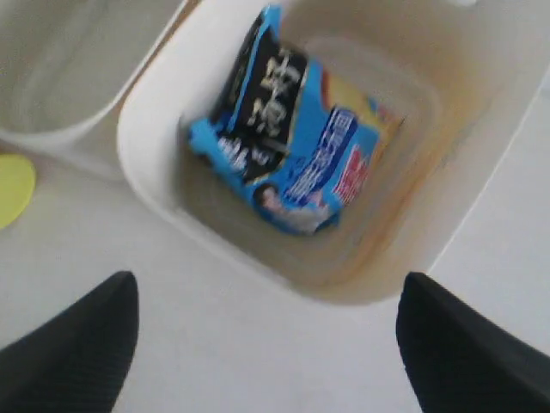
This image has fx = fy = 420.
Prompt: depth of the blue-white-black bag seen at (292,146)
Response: 10.9 inches.

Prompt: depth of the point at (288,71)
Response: 11.2 inches.

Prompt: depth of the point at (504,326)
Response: 13.0 inches.

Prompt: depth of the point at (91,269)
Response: 14.0 inches.

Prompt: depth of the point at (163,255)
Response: 13.9 inches.

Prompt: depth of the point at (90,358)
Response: 3.6 inches.

